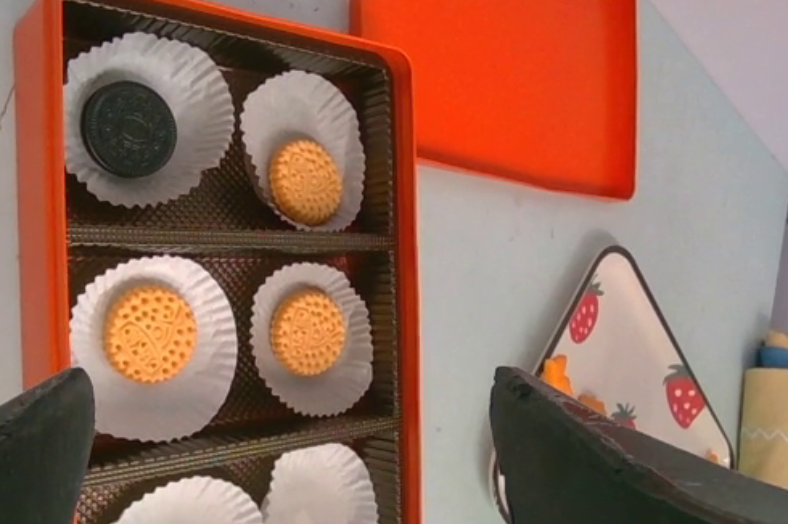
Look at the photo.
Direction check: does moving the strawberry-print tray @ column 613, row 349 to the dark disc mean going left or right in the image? left
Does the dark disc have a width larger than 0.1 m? no
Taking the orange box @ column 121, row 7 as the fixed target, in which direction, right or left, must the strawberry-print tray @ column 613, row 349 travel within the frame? left
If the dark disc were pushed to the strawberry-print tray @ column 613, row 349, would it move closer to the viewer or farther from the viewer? farther
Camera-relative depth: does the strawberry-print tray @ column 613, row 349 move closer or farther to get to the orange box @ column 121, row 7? closer
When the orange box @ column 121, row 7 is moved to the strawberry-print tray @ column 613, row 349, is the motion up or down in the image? down
